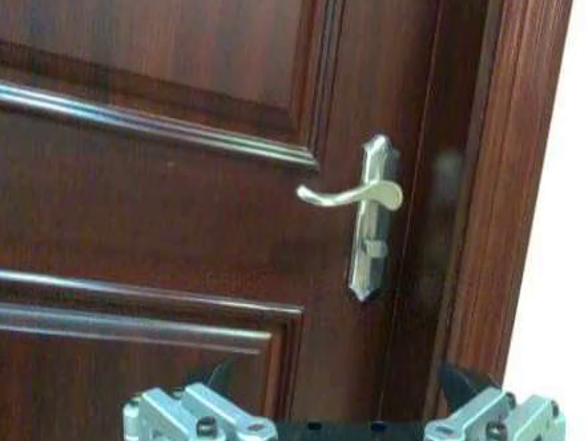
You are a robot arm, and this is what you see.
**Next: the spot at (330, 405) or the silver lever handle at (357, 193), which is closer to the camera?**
Pretty sure it's the silver lever handle at (357, 193).

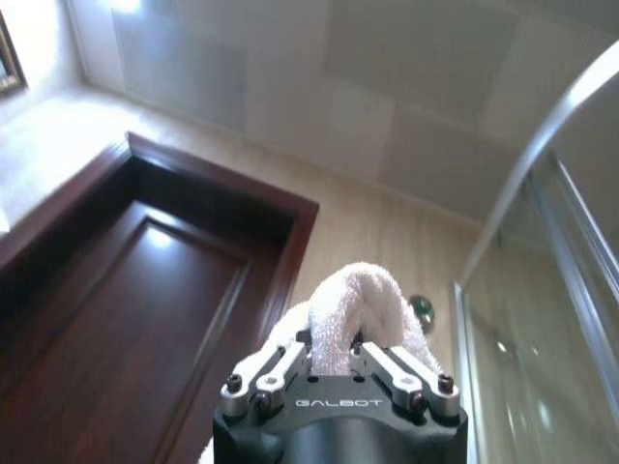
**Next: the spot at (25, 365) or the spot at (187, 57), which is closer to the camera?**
Pretty sure it's the spot at (25, 365).

